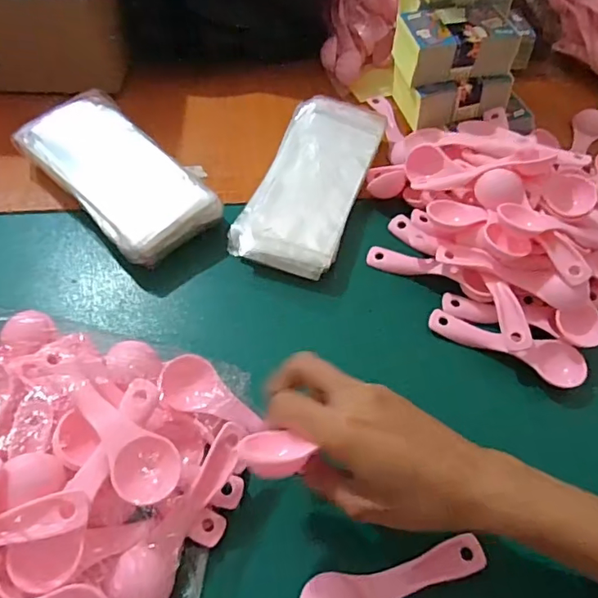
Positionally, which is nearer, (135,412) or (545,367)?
(135,412)

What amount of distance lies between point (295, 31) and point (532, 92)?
31.0 centimetres

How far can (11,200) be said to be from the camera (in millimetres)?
460

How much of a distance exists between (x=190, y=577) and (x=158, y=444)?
3.10 inches

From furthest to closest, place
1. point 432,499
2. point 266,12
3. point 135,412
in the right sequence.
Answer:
point 266,12
point 135,412
point 432,499

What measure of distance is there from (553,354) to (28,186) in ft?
1.507

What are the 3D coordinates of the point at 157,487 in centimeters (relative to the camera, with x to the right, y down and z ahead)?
(-7.7, 10.2, 29.7)

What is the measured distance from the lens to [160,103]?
0.524 m

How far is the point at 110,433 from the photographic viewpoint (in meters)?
0.303

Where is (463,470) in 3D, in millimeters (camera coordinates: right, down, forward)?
(82, 85, 264)

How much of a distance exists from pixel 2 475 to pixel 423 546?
0.233 m

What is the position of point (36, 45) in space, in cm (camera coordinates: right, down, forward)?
(-24.7, -23.9, 48.2)

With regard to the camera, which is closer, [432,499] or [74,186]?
[432,499]

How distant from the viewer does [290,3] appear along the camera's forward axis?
1.690 ft

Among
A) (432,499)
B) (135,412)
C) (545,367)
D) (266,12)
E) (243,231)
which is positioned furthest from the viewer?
(266,12)

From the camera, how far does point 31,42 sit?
480 mm

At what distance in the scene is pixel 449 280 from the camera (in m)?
0.417

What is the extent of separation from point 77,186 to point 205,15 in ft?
0.780

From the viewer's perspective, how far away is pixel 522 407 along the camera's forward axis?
383 mm

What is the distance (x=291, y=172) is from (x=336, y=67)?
175 millimetres

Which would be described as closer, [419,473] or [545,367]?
[419,473]

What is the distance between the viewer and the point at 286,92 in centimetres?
53.8

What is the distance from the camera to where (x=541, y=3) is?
0.577 m
